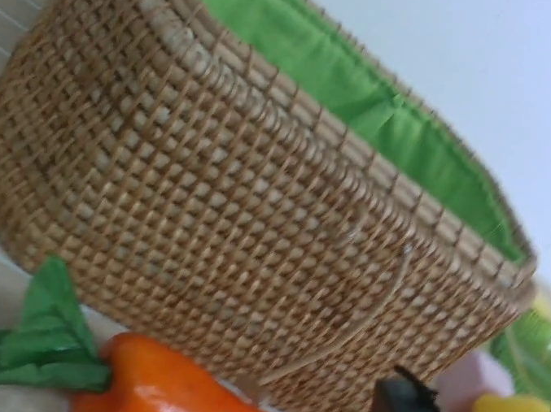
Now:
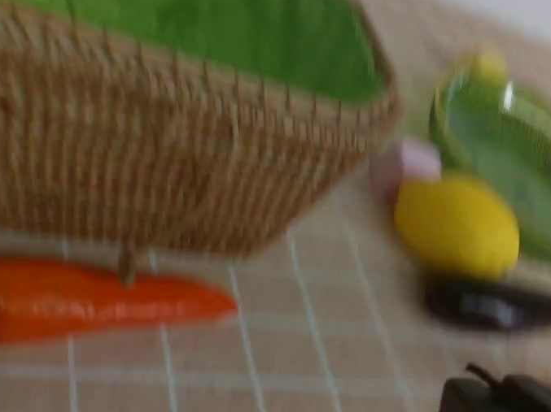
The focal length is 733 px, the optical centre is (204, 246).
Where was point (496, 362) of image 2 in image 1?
out of view
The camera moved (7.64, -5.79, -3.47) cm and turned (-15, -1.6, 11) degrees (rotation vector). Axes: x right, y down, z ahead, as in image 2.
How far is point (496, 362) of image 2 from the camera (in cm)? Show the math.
In image 1: out of view, so can't triangulate
Estimated depth ~ 54.3 cm
